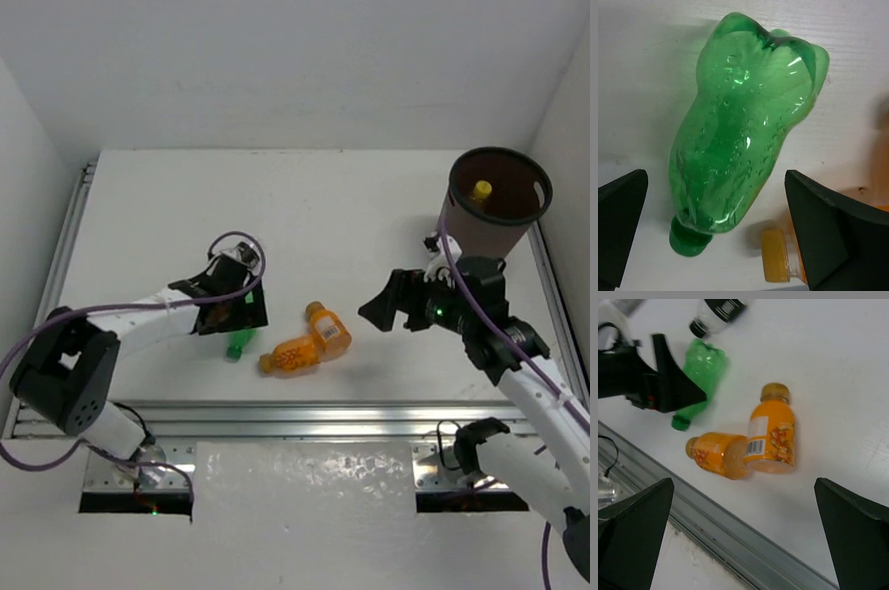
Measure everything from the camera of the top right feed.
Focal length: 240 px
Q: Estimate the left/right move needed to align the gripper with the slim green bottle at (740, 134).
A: It's 1.3 centimeters right.
